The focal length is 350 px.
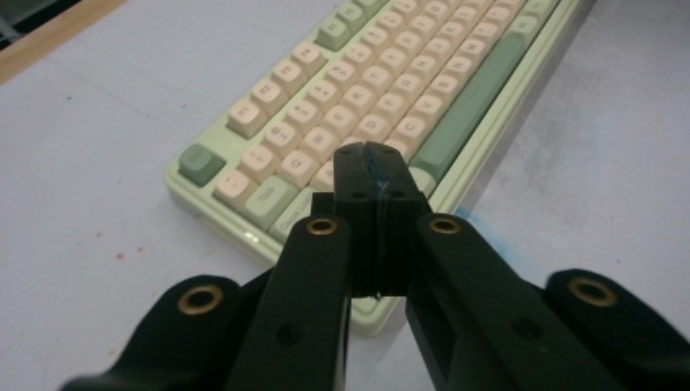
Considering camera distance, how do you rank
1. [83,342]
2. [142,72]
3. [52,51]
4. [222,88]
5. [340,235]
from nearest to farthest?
[340,235]
[83,342]
[222,88]
[142,72]
[52,51]

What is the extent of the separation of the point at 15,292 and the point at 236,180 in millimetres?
147

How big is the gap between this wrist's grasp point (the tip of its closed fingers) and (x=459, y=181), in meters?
0.092

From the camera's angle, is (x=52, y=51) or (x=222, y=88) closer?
(x=222, y=88)

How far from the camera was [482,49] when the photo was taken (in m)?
0.217

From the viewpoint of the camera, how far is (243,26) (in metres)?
0.309

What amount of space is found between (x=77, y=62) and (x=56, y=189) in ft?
0.460

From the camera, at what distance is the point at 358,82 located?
0.213 metres

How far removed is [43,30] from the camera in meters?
0.381

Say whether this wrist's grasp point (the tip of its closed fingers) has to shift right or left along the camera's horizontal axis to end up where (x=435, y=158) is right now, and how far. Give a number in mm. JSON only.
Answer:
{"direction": "right", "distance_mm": 41}

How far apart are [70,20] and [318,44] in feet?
1.050

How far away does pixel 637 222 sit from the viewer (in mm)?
181

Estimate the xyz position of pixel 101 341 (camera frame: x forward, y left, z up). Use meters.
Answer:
(0.180, 0.125, -0.074)

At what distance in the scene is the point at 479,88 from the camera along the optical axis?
202mm

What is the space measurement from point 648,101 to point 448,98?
0.131 m

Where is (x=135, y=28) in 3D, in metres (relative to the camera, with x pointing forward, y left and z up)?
(0.326, 0.195, 0.156)

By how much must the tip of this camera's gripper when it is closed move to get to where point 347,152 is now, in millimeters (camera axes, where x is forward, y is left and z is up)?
(7, 4, 9)

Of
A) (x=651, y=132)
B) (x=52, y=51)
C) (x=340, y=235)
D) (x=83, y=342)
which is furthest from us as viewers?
(x=52, y=51)

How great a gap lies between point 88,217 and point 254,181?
0.123 m

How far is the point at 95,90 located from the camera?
0.940 ft

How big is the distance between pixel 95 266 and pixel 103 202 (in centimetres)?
4.5

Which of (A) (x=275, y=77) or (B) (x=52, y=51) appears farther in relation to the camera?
(B) (x=52, y=51)

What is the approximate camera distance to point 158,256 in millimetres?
202

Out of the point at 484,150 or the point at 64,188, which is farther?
the point at 64,188

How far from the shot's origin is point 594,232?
7.11 inches

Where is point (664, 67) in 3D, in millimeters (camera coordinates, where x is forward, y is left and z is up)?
(231, -210, 85)

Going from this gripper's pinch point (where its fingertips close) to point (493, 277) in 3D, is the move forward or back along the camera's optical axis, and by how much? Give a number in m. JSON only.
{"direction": "back", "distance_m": 0.045}
